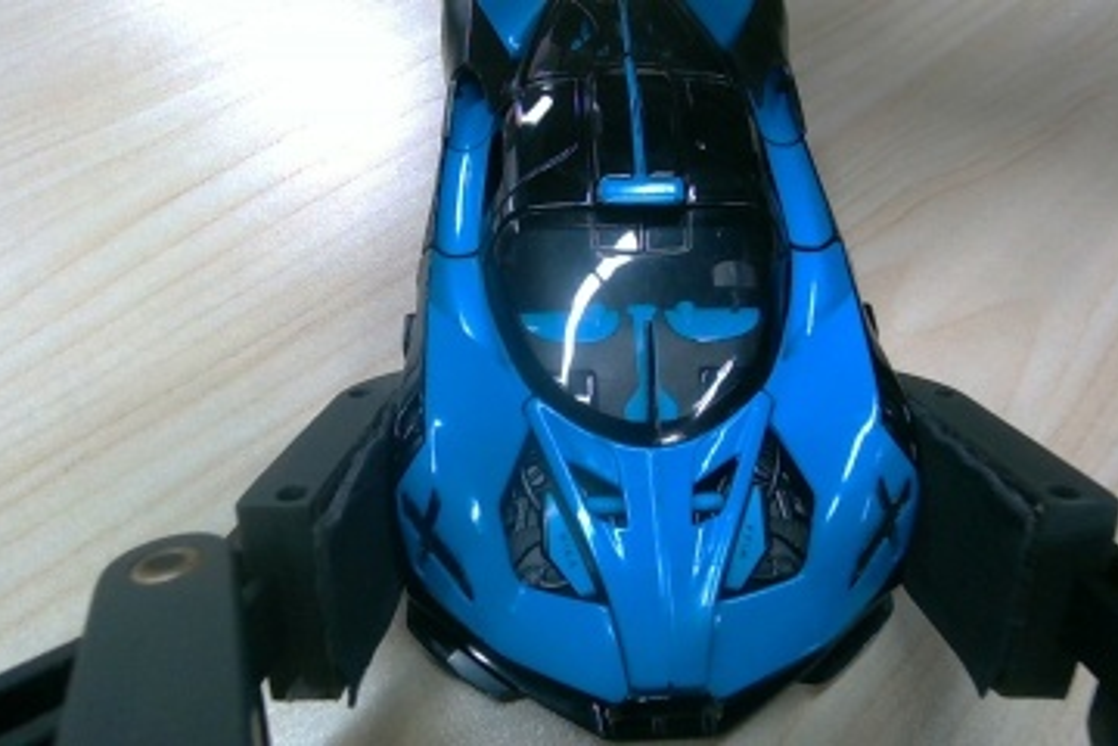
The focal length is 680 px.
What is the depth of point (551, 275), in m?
0.08
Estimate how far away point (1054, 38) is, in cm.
16.8
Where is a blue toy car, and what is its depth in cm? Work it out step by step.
Pixel: (656, 458)
Edge pixels: (408, 368), (886, 368)
Span in pixels = 886 - 408 = 478 px
Real span ~ 5.8 cm
Depth = focal length * real span / span in pixels = 680 * 5.8 / 478 = 8.3 cm
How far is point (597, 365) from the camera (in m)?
0.08
